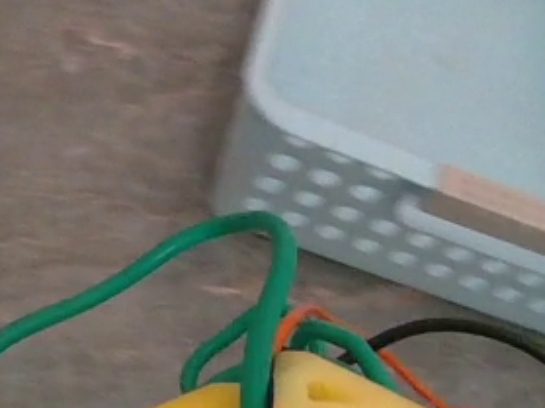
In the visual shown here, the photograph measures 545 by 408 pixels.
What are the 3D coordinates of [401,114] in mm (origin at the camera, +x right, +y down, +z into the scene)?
(60, -43, 361)

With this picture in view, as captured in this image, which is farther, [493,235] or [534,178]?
[534,178]

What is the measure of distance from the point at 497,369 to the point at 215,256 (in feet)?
0.39

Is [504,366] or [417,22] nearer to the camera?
[504,366]

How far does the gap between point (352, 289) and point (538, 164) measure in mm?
128

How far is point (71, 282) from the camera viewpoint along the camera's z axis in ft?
0.89

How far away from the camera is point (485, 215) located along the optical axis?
9.42 inches

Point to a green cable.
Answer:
[98,295]

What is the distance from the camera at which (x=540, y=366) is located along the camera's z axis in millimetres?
319

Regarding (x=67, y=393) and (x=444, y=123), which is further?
(x=444, y=123)

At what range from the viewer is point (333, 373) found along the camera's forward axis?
0.284 feet

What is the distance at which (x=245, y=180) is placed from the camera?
271mm

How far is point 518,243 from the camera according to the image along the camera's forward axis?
0.25 meters

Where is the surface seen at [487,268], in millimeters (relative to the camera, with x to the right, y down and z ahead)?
(78, 23, 285)

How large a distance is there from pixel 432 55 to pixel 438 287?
0.451 ft

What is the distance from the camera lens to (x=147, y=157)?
30.7cm

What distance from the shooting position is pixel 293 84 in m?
0.35

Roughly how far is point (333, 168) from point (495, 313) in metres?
0.11
